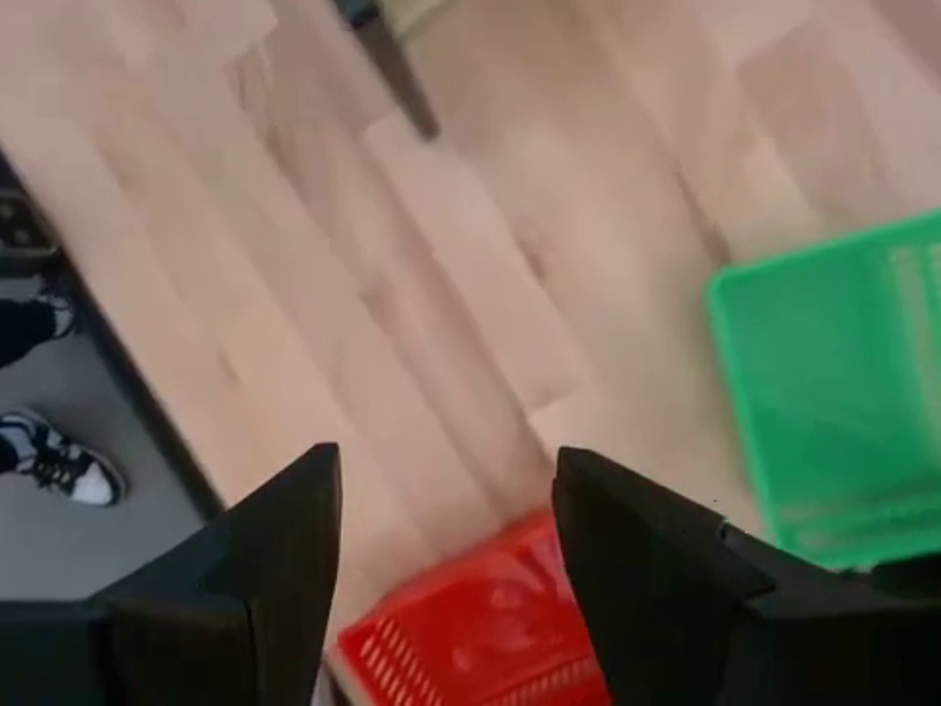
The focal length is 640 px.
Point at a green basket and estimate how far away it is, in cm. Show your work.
Location: (859, 322)
Edge pixels: (841, 239), (908, 556)
Apparent span = sqrt((908 - 841)^2 + (556 - 239)^2) = 324 px
True span ≈ 15.3 cm
Depth = focal length * true span / apparent span = 640 * 15.3 / 324 = 30.2 cm
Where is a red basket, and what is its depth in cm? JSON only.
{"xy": [471, 638], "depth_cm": 39.3}
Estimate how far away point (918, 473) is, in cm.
33.7
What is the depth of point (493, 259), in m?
0.364
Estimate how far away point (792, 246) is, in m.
0.338
